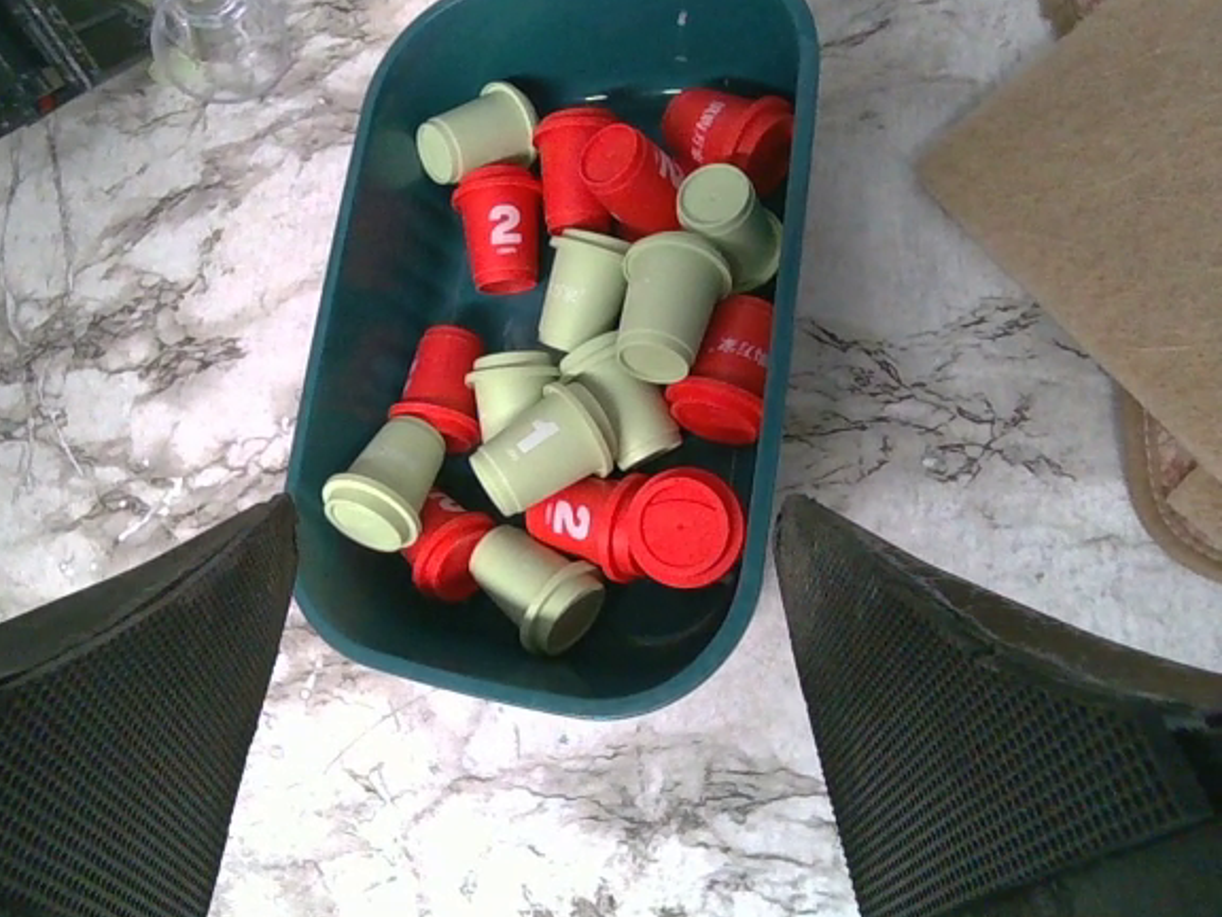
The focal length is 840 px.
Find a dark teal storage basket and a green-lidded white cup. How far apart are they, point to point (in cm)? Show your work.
Dark teal storage basket: pixel (643, 26), depth ≈ 30.2 cm
Green-lidded white cup: pixel (370, 502), depth ≈ 28.0 cm
Gap in the image plane ≈ 19.5 cm
Depth gap = 30.2 − 28.0 = 2.2 cm
Total distance = √(gap in the image plane² + depth gap²) = √(19.5² + 2.2²) = 19.6 cm
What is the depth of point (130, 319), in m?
0.43
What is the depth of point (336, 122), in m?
0.40
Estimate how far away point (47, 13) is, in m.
0.36
